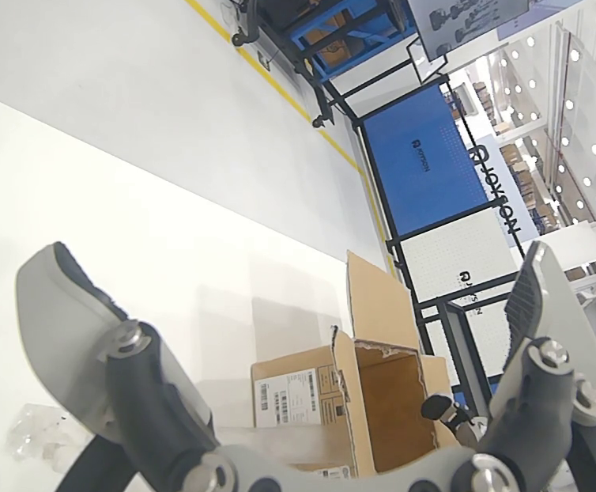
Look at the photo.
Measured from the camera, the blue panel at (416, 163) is 3.739m away.
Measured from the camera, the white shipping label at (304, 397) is 0.477m away.
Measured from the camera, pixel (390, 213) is 3.777m away.
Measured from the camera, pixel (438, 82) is 3.796m away.
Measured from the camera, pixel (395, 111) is 4.008m away.
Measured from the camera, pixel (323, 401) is 0.459m away.
